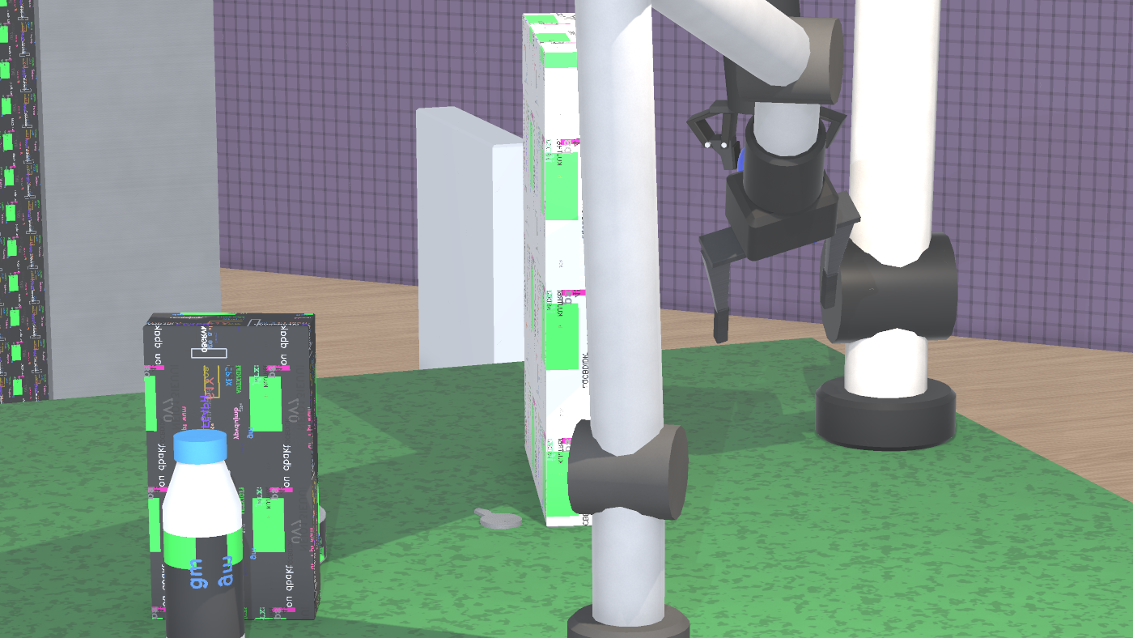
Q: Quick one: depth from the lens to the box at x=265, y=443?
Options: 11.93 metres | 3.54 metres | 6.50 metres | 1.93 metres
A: 1.93 metres
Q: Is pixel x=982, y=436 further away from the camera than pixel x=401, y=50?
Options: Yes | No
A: No
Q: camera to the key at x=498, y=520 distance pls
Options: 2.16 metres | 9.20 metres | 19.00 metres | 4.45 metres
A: 2.16 metres
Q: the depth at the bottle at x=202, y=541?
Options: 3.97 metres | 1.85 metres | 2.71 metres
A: 1.85 metres
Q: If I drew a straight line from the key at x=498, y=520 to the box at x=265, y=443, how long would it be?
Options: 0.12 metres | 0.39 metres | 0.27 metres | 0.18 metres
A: 0.27 metres
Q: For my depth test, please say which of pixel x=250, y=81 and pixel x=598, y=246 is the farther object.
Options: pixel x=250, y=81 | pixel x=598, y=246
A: pixel x=250, y=81
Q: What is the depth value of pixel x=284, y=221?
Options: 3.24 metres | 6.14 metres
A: 6.14 metres
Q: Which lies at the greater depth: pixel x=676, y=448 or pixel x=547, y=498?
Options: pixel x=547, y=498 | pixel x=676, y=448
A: pixel x=547, y=498
